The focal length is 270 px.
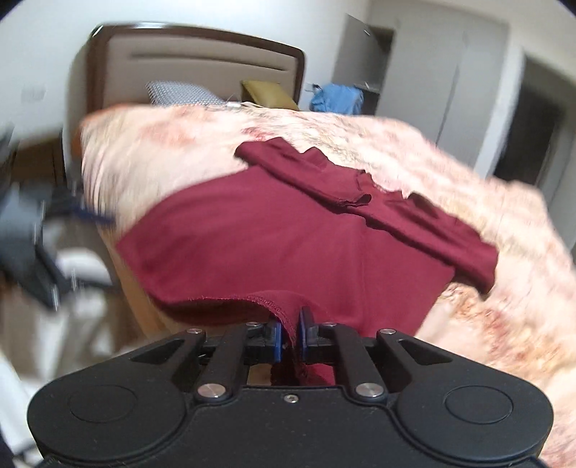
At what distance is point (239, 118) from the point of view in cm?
94.4

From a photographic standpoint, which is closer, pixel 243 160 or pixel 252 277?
pixel 252 277

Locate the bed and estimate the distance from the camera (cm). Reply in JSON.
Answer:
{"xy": [516, 312], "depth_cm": 29.3}

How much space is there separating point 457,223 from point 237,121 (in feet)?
2.626

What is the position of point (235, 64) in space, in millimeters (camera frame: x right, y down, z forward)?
(-425, -1353, 1624)

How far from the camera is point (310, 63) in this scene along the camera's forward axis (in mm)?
2374

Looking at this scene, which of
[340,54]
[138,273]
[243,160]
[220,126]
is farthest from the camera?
[340,54]

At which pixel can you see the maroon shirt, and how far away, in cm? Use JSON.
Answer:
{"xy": [288, 245], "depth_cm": 31.6}

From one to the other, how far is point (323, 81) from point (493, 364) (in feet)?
10.404

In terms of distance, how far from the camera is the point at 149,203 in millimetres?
385

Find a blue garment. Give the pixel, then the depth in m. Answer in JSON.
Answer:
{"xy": [337, 97], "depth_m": 2.589}

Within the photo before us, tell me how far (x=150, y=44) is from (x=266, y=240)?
1.703 metres

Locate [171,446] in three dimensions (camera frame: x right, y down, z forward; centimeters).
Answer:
(-2.3, 3.7, 3.6)

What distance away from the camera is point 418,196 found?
19.54 inches

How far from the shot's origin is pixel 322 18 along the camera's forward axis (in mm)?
2085

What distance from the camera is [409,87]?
2474 millimetres

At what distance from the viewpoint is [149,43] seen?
3.640 ft

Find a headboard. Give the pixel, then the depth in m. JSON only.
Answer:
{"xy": [194, 68], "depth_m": 1.427}

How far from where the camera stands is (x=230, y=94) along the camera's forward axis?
1.717 m

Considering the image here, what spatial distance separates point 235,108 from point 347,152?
575 millimetres

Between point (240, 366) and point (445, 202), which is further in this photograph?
point (445, 202)

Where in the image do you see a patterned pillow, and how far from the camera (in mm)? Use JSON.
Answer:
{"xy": [180, 92], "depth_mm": 1194}
